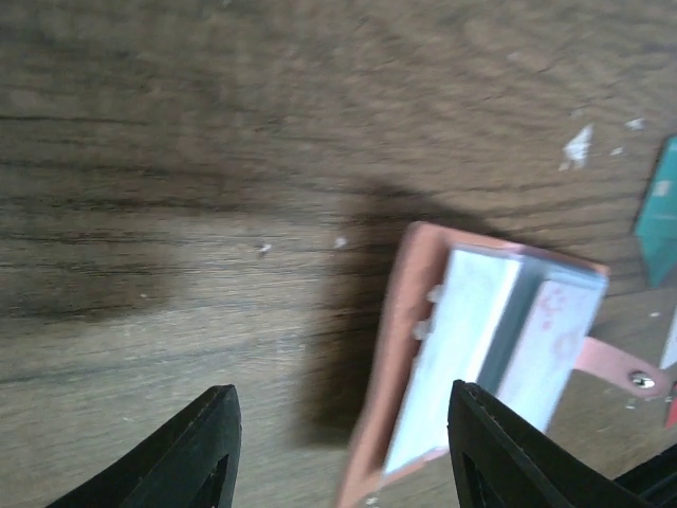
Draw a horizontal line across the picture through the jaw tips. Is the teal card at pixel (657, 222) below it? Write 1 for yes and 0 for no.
0.
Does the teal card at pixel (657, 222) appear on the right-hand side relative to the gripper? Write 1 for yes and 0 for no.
1
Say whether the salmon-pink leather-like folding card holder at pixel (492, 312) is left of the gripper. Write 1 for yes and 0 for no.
0
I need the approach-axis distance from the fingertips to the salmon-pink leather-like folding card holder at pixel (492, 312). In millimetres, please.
About 65 millimetres, forward only.
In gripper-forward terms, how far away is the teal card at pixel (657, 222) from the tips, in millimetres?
152 millimetres in the pointing direction.
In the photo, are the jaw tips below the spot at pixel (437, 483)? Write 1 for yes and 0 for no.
0.
